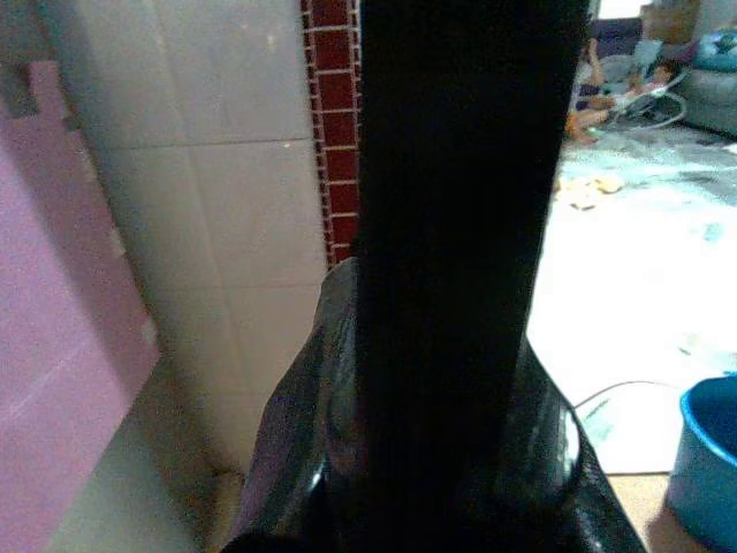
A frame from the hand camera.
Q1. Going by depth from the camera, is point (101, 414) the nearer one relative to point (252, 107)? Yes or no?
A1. yes

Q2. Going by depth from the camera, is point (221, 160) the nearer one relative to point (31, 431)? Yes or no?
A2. no

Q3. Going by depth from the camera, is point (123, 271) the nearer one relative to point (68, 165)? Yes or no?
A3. no

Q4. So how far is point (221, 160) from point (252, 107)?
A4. 0.094 metres

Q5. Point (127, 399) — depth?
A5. 0.601 metres

